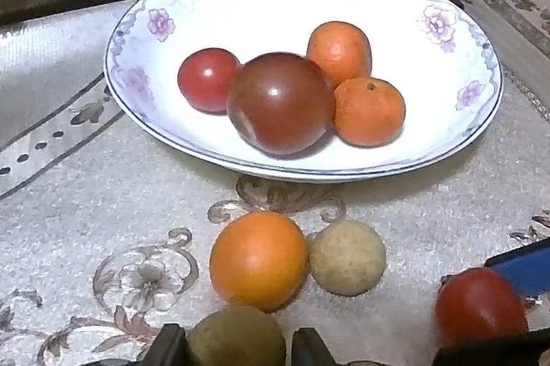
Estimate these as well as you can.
(1) Does the small red tomato @ (206, 77) sit sideways between the tan round fruit @ (346, 256) and the image's left edge?
Solution: yes
(2) Suppose the robot picks up the small red tomato @ (206, 77), then the tan round fruit @ (346, 256). Which way does its hand move between the picks, right or left?
Solution: right
